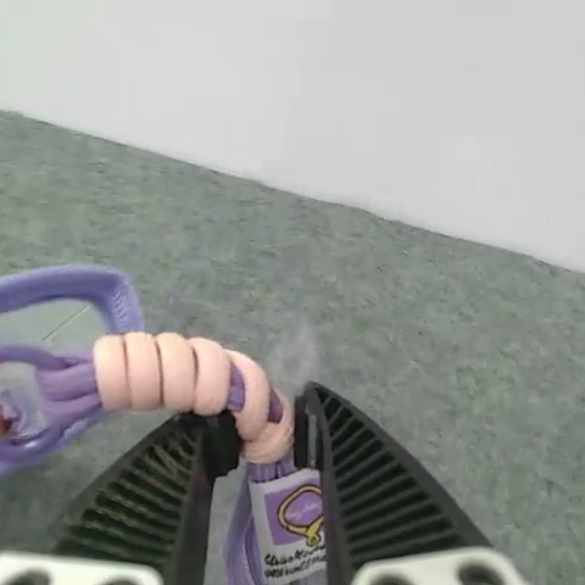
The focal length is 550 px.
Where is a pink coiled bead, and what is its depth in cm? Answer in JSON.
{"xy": [179, 372], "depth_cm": 10.3}
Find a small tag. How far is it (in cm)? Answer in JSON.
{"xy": [290, 511], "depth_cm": 12.6}
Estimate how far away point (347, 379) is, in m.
0.38
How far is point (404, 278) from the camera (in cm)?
47.1
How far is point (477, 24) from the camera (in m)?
0.41
